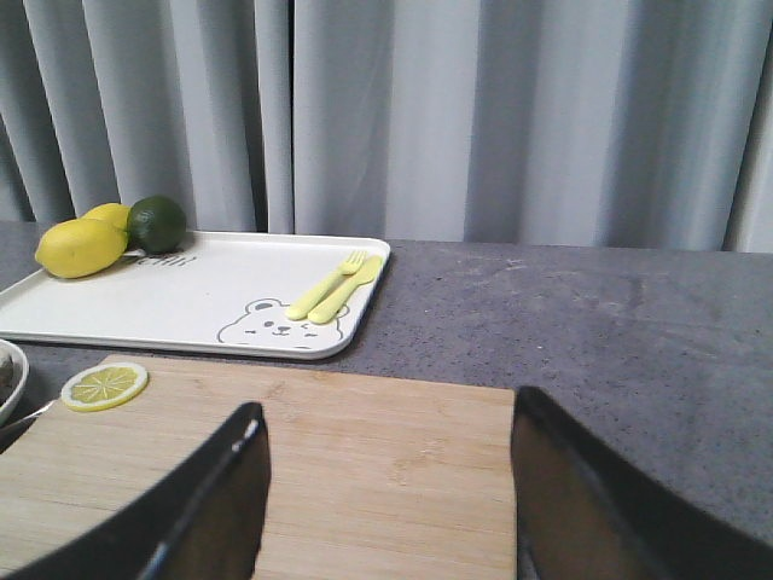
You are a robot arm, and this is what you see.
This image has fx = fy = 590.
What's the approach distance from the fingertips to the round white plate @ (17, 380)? 283 mm
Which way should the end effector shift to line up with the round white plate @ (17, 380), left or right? Left
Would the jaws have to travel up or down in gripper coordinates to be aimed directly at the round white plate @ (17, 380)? Down
